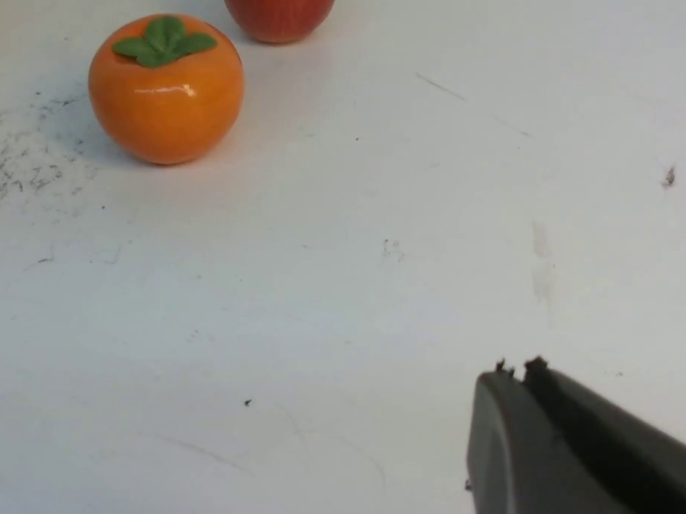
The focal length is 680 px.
1. I need the width of the orange persimmon. Report lengths in centimeters. Just the number.
7.9
